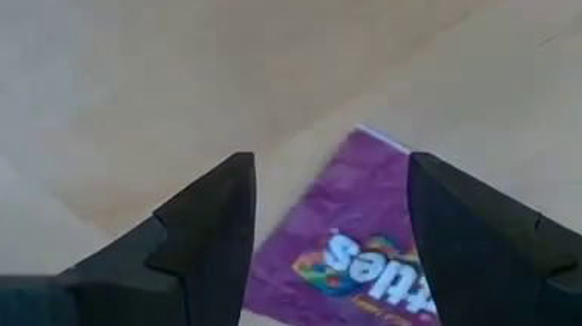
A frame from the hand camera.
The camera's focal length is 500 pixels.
Tell me whether the jaws would still fall short of the purple candy packet once pushed 2 in along their axis. (yes/no) No
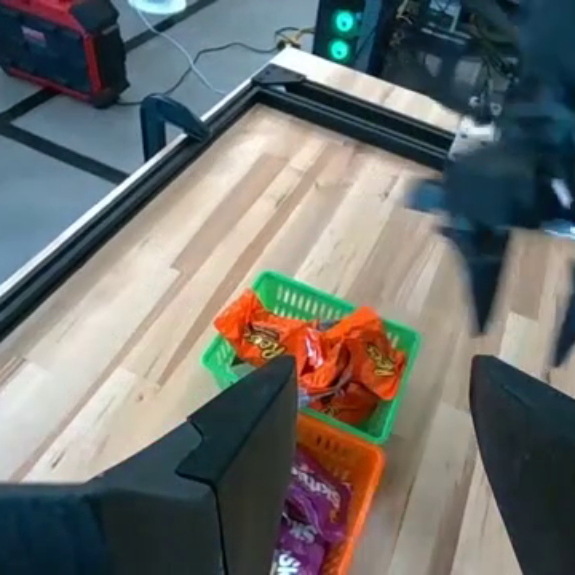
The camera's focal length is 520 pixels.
Tell me whether the jaws would still fall short of the orange bucket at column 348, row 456 once pushed 20 in along their axis. (yes/no) No
